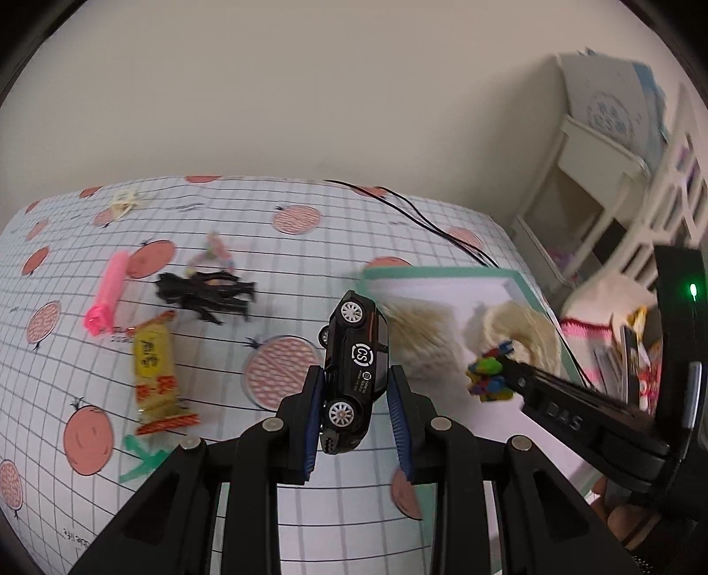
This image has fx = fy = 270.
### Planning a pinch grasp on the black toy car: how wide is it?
About 1.1 in.

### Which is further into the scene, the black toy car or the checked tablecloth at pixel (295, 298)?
the checked tablecloth

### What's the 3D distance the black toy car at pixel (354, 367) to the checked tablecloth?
I get 6.6 in.

